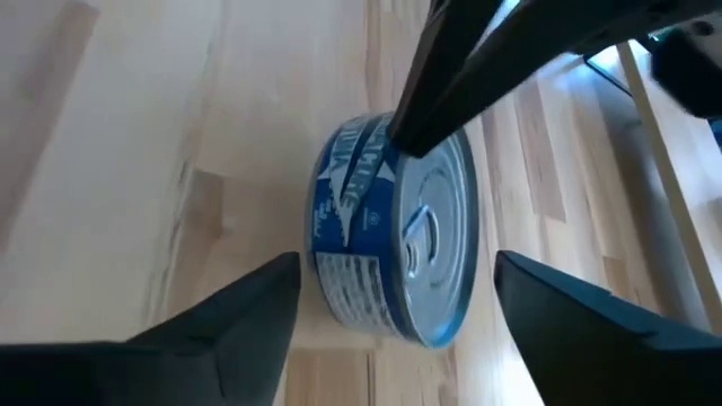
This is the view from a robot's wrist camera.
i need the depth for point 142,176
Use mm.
128 mm from the camera.

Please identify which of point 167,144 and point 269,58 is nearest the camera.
Should be point 167,144.

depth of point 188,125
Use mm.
Looks like 143 mm.

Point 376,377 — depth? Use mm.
Roughly 153 mm from the viewpoint.

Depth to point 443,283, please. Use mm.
Roughly 129 mm from the viewpoint.

